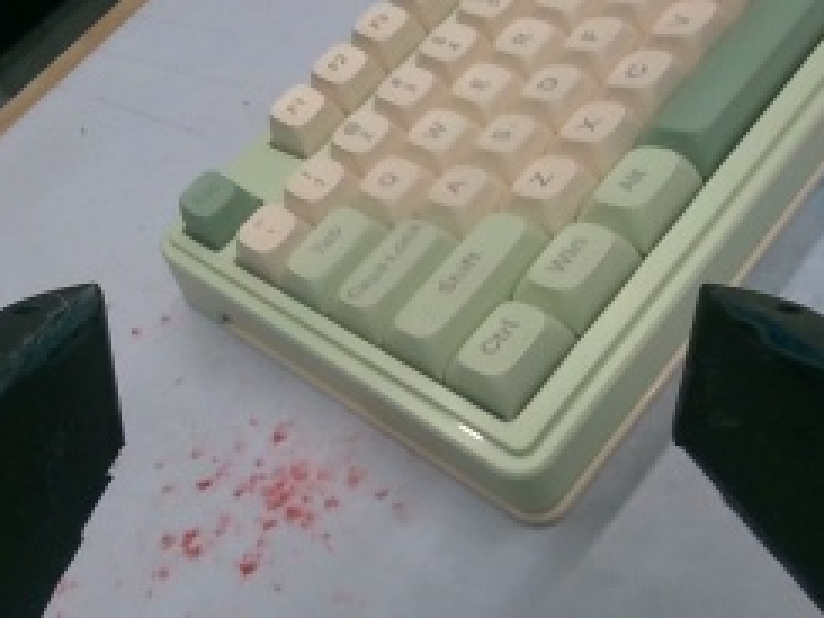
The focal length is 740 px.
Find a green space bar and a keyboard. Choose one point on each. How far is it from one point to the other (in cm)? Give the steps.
Green space bar: at (707, 116), depth ~ 15.8 cm
Keyboard: at (548, 146), depth ~ 17.8 cm
Gap across the image ~ 2.9 cm
Depth gap = 17.8 - 15.8 = 2.0 cm
Distance = sqrt(gap across the image**2 + depth gap**2) = sqrt(2.9**2 + 2.0**2) = 3.5 cm
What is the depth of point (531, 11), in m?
0.203
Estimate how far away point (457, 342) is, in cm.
15.5
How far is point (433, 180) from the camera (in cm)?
18.7
